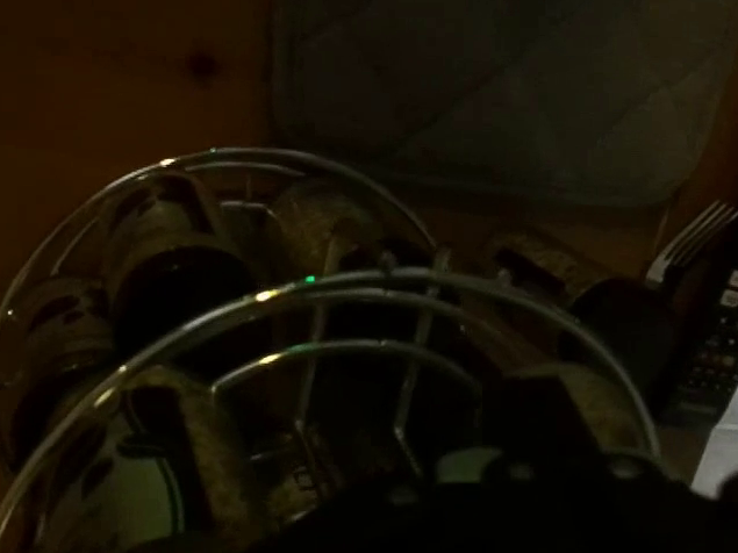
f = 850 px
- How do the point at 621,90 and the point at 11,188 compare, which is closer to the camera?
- the point at 11,188
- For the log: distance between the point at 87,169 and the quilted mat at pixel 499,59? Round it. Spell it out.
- seventeen centimetres
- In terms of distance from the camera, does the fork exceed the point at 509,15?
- yes
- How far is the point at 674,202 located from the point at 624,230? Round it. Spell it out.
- three centimetres
